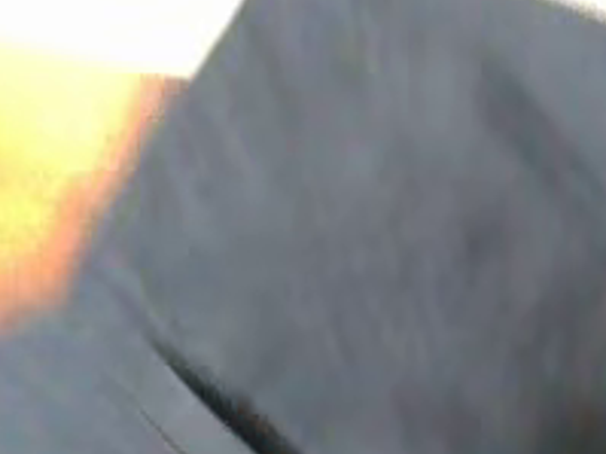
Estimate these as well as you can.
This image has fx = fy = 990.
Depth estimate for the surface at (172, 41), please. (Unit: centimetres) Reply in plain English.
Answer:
Depth: 43.4 cm.
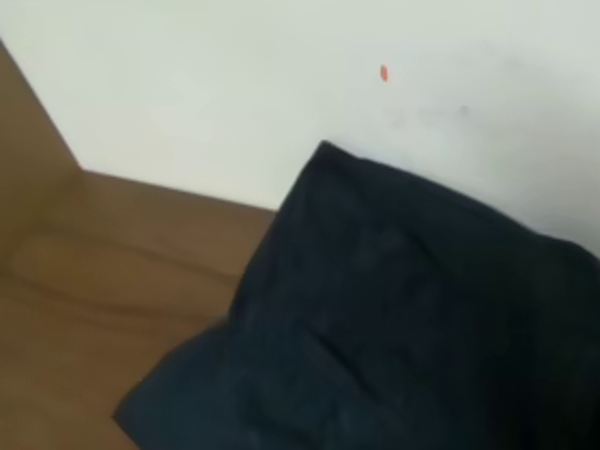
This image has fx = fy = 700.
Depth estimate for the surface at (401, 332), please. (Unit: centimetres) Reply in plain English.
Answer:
Depth: 44.0 cm.
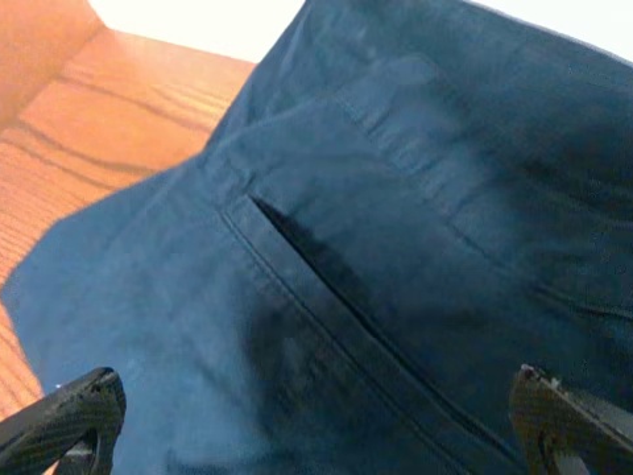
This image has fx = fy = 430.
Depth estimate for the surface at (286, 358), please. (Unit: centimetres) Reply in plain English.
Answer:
Depth: 15.4 cm.
